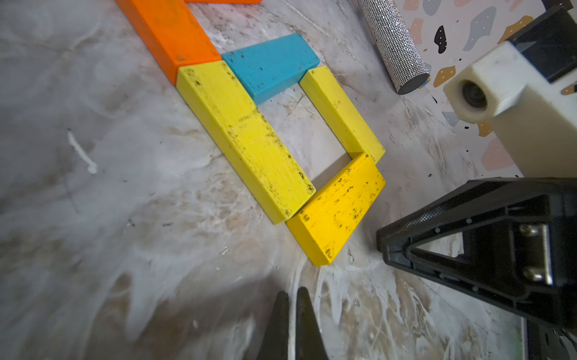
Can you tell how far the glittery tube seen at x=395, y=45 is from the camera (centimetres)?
Roughly 27.3 cm.
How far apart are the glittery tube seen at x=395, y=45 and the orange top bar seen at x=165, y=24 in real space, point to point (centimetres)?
Roughly 28.8 cm.
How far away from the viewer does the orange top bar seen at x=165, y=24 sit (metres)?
Roughly 0.103 m.
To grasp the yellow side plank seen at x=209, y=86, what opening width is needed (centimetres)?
Roughly 3.0 cm.
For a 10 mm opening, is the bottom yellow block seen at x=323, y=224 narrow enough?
No.
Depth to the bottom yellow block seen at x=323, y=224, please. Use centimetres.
Roughly 11.2 cm.
